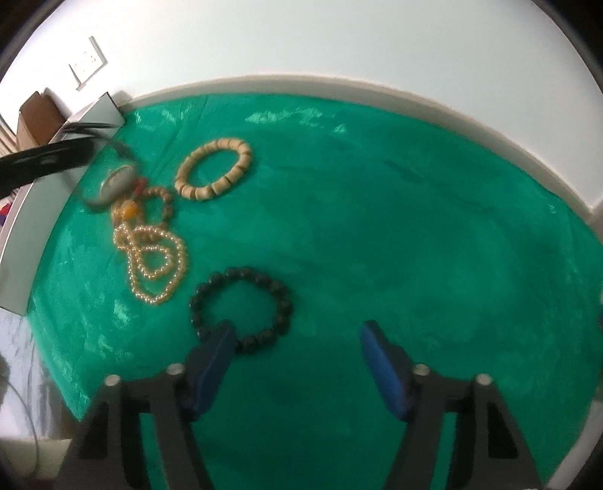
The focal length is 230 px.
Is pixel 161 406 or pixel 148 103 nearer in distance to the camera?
pixel 161 406

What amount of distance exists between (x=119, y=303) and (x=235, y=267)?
138 mm

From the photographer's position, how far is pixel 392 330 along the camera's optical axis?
14.8 cm

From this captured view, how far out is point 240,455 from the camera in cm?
12.4

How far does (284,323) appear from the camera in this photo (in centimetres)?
15.8

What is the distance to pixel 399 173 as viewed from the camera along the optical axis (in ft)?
0.627

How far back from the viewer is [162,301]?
0.177 metres

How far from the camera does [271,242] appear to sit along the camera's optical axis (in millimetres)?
186

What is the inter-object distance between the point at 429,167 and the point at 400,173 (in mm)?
35

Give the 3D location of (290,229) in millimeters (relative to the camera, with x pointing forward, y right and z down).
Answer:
(188, -6, -25)

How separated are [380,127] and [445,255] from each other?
0.488 feet

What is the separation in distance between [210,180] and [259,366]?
18.4 cm

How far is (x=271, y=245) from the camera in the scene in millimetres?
186

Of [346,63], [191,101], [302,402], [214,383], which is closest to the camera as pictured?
[214,383]

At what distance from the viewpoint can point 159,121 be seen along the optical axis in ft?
0.943

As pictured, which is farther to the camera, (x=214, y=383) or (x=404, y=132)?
(x=404, y=132)

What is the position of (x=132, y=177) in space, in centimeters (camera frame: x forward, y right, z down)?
(24.7, -22.7, -11.4)
